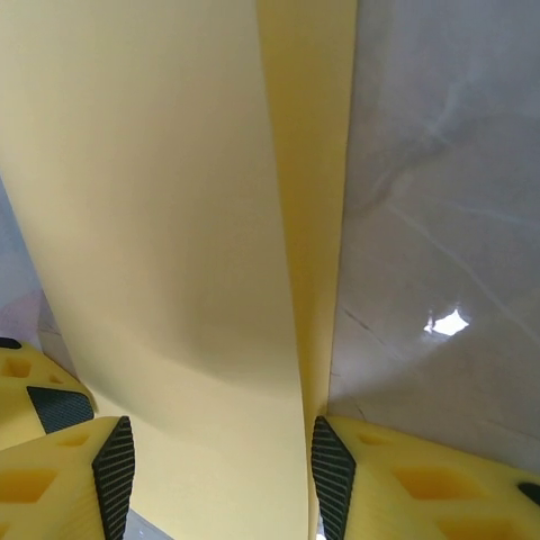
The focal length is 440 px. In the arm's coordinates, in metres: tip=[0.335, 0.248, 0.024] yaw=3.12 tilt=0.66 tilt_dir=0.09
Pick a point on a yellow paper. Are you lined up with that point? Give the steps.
Yellow paper: at (124, 109)
Spot straight below the gripper: (252, 405)
Gap right in the image ≈ -0.029 m
Gap up in the image ≈ 0.061 m
Image right, in the arm's axes = (cos(yaw), sin(yaw)) = (cos(3.12), sin(3.12)) = (-1.000, 0.022)
Image up, in the arm's axes = (-sin(yaw), cos(yaw)) = (-0.022, -1.000)
Move = gap right × image right + gap up × image up = -0.029 × (-1.000, 0.022) + 0.061 × (-0.022, -1.000) = (0.028, -0.062) m
Target = tip + move = (0.335, 0.248) + (0.028, -0.062) = (0.363, 0.186) m
Length of the move = √(0.028² + (-0.062)²) = 0.068 m
Lined up (within 0.02 m)? 0.068 ≥ 0.02, so no
